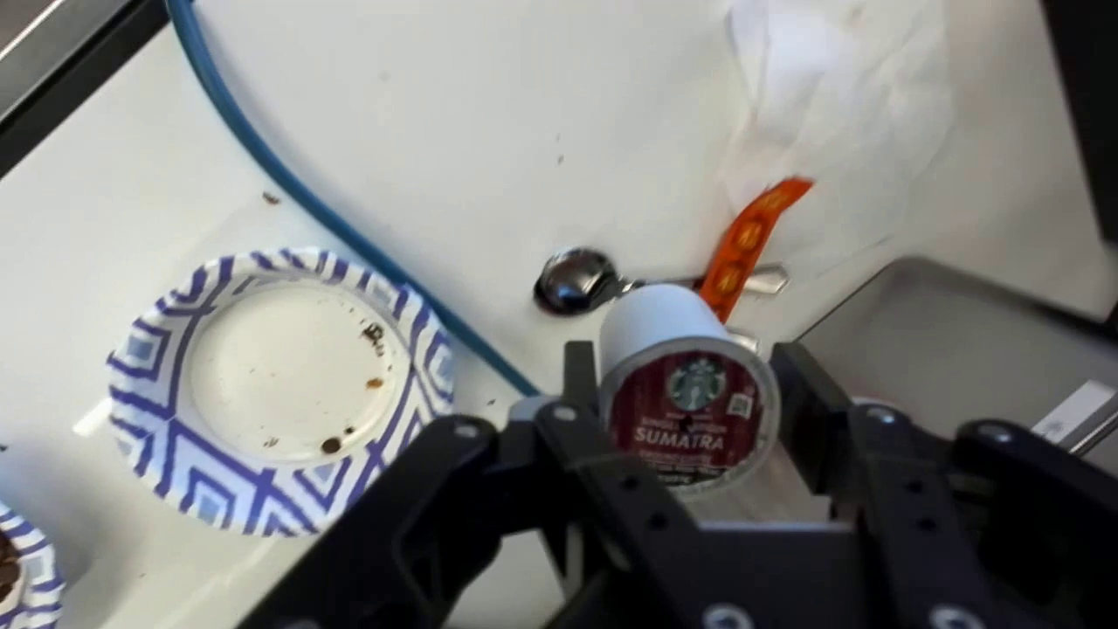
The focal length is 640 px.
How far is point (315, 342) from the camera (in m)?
0.33
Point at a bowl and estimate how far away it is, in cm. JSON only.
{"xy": [280, 376], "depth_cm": 33.0}
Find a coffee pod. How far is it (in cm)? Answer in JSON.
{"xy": [681, 393], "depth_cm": 15.8}
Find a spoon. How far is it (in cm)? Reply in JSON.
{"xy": [576, 278], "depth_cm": 33.9}
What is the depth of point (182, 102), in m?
0.28
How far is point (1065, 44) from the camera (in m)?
0.40
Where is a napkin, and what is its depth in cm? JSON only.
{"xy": [838, 122], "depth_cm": 37.1}
